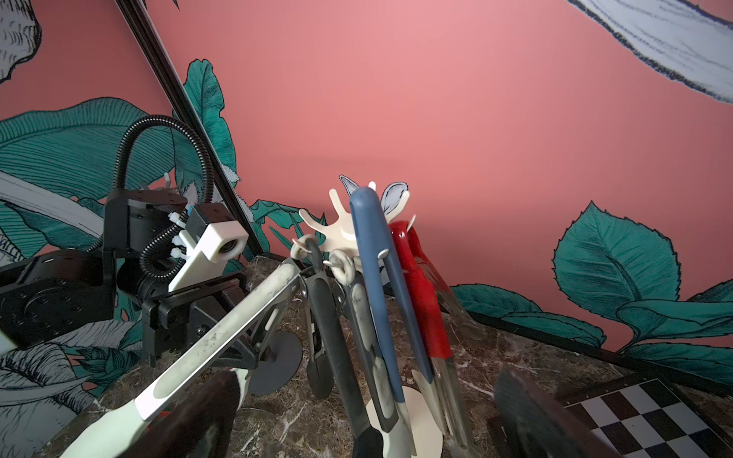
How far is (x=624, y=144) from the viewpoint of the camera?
1.081 ft

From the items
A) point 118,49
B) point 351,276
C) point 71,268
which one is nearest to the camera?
point 351,276

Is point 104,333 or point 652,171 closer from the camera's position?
point 652,171

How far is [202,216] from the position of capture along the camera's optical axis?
227mm

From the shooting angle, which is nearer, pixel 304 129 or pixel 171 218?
pixel 171 218

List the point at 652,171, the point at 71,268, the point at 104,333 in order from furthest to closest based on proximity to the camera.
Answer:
1. the point at 104,333
2. the point at 652,171
3. the point at 71,268

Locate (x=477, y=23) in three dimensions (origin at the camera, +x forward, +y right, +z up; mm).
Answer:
(339, 152, 261)

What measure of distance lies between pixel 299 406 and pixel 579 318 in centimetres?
56.1

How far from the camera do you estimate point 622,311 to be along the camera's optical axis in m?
0.442

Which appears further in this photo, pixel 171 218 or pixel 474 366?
pixel 474 366

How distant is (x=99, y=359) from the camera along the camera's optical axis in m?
0.636

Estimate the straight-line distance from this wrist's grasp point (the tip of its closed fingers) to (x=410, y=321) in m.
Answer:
0.072

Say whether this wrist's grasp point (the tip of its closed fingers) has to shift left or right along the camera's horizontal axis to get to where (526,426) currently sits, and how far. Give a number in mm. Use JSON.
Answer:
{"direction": "right", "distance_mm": 49}

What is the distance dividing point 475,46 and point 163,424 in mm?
456

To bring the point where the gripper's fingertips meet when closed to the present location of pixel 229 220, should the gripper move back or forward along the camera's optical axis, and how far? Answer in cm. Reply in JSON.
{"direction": "forward", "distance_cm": 14.9}

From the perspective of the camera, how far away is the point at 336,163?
1.905 ft

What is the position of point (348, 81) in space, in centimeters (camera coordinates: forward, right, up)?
(46.6, -2.6, 26.0)

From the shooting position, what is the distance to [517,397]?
0.263 feet

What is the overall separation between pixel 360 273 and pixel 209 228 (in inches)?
5.88

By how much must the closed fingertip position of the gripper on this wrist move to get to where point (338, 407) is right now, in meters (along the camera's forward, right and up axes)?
(0.389, -0.048, -0.252)

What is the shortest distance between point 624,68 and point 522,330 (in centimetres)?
44.1

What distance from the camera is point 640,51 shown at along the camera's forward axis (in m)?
0.283

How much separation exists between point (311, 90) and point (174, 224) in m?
0.370

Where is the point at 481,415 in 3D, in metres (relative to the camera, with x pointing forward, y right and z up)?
(0.432, 0.200, -0.284)

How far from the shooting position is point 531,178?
40.4 cm

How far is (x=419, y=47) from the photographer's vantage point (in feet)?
1.265

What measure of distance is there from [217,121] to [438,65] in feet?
1.980
